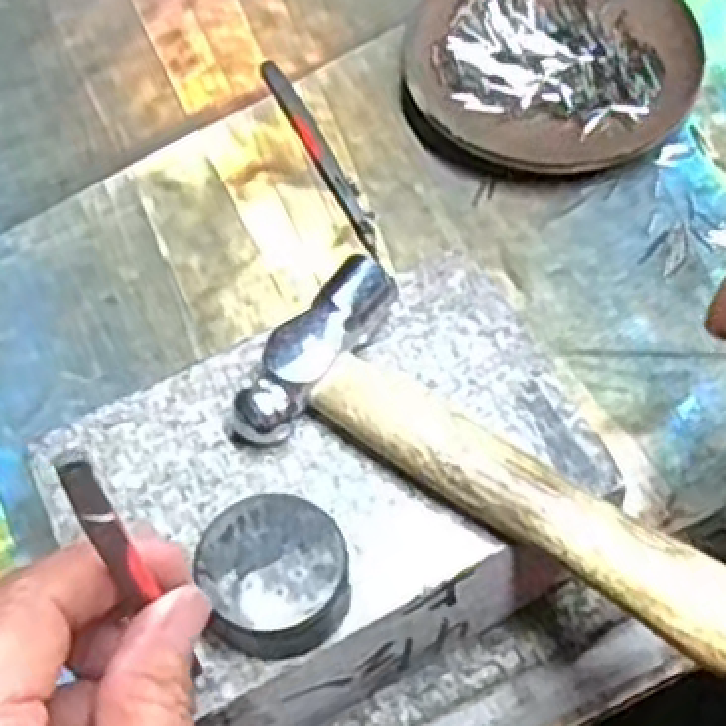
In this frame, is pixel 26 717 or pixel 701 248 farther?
pixel 701 248

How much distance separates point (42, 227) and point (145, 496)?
6.70 inches

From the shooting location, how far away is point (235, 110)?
46.6 centimetres

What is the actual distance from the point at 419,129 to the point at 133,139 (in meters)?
0.114

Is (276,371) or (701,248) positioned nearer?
(276,371)

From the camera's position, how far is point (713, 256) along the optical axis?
42.2cm

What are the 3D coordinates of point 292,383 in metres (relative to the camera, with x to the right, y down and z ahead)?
(-0.019, 0.006, 0.310)

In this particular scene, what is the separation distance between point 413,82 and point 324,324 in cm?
17.8

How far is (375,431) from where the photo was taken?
0.302 metres

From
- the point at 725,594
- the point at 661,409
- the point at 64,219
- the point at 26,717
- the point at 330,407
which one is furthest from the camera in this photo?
the point at 64,219

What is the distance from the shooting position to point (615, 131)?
44.4 centimetres

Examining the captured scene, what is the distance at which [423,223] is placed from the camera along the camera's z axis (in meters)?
0.432

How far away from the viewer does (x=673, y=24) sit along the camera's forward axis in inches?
18.33

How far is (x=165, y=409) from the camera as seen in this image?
326 millimetres

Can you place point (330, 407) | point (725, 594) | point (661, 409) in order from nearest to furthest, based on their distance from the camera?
point (725, 594)
point (330, 407)
point (661, 409)

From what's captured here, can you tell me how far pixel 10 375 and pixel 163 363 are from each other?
0.054 m

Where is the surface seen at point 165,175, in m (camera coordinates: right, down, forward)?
(-0.076, -0.072, 0.447)

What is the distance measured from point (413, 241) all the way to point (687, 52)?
0.136 m

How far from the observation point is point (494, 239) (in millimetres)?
431

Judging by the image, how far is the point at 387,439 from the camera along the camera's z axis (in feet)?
0.986

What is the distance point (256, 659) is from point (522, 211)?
0.729 ft

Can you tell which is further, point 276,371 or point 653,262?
point 653,262

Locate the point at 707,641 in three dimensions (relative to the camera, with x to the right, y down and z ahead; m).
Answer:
(0.083, 0.067, 0.267)
